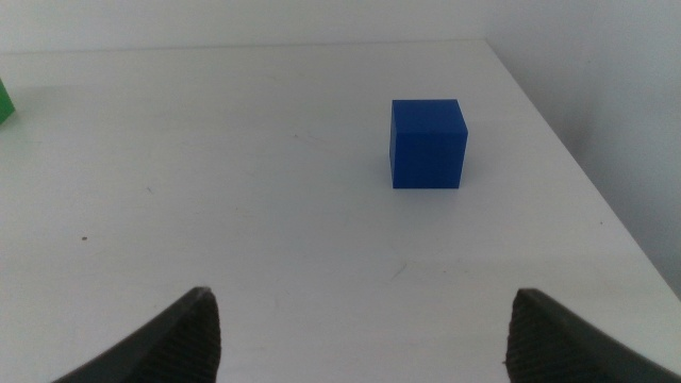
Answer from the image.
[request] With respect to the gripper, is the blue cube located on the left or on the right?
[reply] right
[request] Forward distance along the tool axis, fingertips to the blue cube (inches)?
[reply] 9.3in
